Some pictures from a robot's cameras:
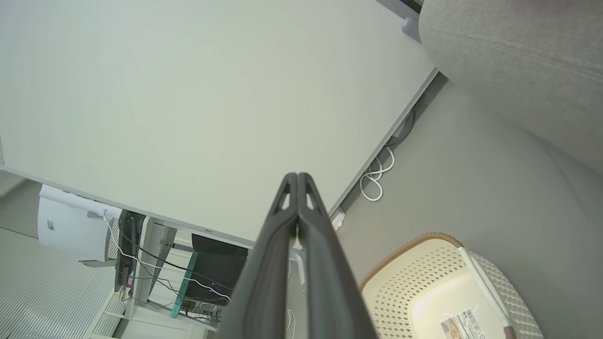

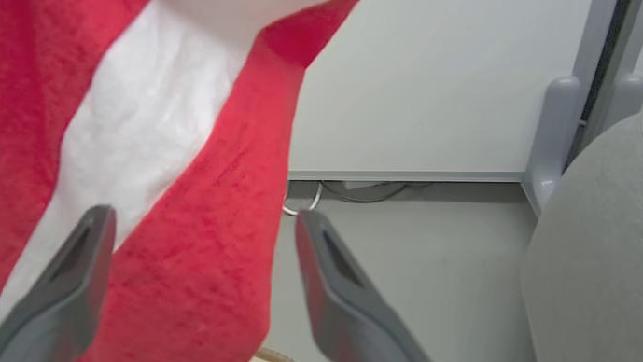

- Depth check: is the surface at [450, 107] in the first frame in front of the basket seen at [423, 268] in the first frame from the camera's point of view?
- No.
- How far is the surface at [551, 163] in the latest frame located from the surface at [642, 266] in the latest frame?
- Roughly 46.2 centimetres.
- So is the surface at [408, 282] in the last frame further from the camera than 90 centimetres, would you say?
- No.
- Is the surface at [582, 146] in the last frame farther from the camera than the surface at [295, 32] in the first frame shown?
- Yes.
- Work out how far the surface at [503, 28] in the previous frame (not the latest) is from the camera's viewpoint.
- Roughly 20.6 centimetres.
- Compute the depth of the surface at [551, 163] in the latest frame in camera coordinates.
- Roughly 79.0 centimetres.
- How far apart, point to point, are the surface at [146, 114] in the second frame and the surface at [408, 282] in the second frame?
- Roughly 66.5 centimetres.
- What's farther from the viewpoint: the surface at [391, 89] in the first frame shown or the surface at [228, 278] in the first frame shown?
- The surface at [228, 278] in the first frame shown.
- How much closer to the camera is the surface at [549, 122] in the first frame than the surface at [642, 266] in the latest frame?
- 14.6 centimetres.
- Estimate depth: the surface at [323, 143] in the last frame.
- Roughly 79.7 centimetres.
